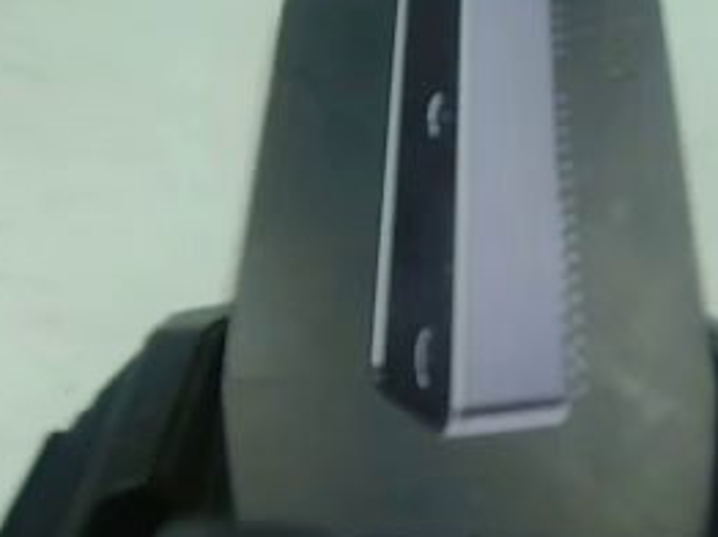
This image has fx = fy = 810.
1. Which object has the greater depth, the point at [604, 489] or the point at [97, 269]?
The point at [97, 269].
2. the point at [607, 15] further than 0.16 meters from cam
No.
3. I'm trying to tell which is farther from the camera, the point at [121, 100] or the point at [478, 428].
The point at [121, 100].
4. What's the z-distance of the point at [376, 415] from the camera?
About 0.088 meters.
5. Give the depth of the point at [412, 338] relative to the camera.
About 0.093 meters.
6. how far is it the point at [412, 338] to the point at [607, 15]
About 0.058 meters.
7. How far do you reckon the point at [604, 489] is from the point at [478, 428]?
About 0.015 meters.
